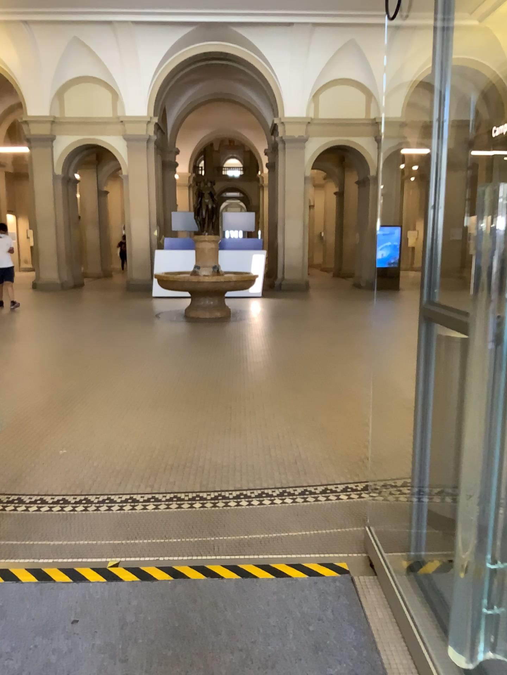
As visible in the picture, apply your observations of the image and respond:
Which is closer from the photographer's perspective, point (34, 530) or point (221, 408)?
point (34, 530)

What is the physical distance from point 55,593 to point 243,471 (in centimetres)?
141

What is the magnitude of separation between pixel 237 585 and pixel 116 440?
191cm

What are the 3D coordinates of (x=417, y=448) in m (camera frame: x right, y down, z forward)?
(0.70, 0.48, 2.44)

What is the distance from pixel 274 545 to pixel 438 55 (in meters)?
2.20

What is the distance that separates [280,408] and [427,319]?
2630 mm

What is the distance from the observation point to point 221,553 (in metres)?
2.59

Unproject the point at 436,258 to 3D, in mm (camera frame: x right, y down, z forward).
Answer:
(715, -305, 2242)

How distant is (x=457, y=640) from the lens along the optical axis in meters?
1.61

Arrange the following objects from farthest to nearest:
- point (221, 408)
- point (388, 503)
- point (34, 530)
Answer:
point (221, 408)
point (388, 503)
point (34, 530)

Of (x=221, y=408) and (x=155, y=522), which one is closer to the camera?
(x=155, y=522)

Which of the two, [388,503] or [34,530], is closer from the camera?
[34,530]

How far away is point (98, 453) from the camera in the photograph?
3.76 metres

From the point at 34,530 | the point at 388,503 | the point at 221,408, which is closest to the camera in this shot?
the point at 34,530

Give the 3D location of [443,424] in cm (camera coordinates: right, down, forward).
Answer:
(117, 55, 353)

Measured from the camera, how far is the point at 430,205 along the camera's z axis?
87.7 inches

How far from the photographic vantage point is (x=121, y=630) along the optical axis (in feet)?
6.84

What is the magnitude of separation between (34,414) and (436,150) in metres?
3.66

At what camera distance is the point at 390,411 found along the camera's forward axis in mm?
4695

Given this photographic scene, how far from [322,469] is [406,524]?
783mm

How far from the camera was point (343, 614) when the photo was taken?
216 centimetres

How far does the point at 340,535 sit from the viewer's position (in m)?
2.74

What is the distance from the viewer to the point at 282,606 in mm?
2215
